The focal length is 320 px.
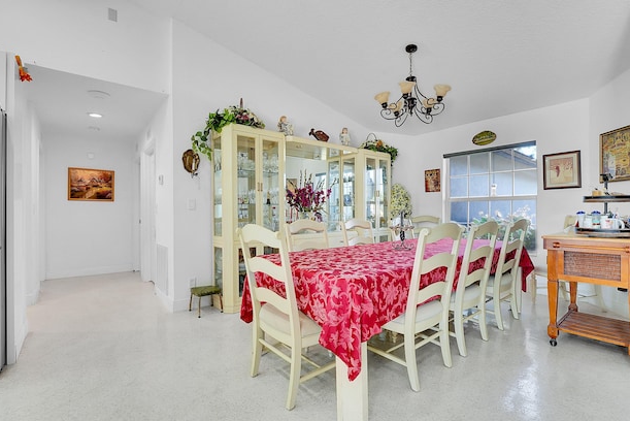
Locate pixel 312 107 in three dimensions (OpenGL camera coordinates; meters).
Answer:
(-0.03, 1.49, -4.61)

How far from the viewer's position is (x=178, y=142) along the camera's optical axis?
3.54 m

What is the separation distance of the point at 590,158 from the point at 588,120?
1.50ft

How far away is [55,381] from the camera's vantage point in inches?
79.8

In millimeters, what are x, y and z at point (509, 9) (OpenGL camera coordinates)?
(1612, 1657, -2623)

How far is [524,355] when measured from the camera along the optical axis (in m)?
2.26

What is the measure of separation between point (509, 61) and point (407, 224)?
2.14 m

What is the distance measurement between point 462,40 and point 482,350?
2773 mm

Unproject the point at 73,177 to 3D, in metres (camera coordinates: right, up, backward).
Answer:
(-4.01, 0.54, -5.30)

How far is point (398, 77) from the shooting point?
12.6 ft

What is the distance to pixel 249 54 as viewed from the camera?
388 cm

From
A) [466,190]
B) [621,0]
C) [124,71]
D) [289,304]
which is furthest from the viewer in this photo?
[466,190]

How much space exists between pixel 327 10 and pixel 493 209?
11.8 ft

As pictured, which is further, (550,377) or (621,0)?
(621,0)

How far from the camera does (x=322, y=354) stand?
2297 millimetres

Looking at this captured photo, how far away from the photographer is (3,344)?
7.21 ft

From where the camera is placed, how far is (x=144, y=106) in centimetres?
385

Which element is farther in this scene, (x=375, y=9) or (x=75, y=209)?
(x=75, y=209)

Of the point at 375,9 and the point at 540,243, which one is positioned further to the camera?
the point at 540,243

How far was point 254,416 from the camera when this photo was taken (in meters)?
1.64

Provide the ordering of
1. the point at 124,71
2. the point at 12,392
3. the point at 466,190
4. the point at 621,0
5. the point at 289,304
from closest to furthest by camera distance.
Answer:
the point at 289,304
the point at 12,392
the point at 621,0
the point at 124,71
the point at 466,190

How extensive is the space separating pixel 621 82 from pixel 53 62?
550cm

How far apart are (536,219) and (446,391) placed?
334cm
